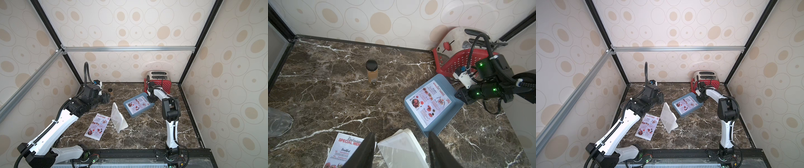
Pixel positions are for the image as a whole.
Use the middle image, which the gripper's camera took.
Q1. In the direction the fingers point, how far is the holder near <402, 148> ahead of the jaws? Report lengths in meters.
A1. 0.065 meters.

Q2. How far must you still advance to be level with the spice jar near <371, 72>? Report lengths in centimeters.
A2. 28.0 centimeters.

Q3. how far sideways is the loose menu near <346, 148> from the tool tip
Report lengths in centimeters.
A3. Left: 18.5 centimeters.

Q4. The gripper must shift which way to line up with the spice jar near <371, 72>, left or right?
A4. Left.

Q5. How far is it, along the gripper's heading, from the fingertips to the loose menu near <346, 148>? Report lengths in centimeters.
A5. 13.0 centimeters.

